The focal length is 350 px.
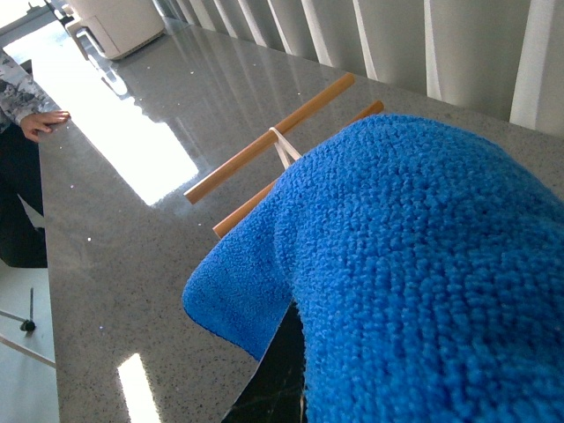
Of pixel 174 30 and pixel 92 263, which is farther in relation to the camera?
pixel 174 30

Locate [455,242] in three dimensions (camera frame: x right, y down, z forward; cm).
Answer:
(3.1, 0.5, 6.2)

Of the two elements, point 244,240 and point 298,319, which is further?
point 244,240

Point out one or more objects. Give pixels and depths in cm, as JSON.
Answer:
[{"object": "towel", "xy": [415, 274], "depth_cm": 6.1}]

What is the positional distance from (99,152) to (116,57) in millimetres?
768

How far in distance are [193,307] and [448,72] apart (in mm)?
526

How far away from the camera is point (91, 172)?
0.833m

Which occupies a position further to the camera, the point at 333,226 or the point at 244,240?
the point at 244,240

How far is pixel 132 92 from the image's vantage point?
1.116 metres

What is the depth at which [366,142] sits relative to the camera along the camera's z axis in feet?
0.280

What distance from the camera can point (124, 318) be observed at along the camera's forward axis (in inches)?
18.72

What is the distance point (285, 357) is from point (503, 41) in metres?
0.535

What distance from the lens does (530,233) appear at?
0.063 meters

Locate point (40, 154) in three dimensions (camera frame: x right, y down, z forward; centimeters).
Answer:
(-72.0, -18.3, 103.7)

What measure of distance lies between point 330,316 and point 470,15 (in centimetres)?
51.9

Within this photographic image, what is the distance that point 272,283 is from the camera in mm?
107

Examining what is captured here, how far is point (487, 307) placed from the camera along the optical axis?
0.182ft

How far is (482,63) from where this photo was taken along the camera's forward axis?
0.479 metres
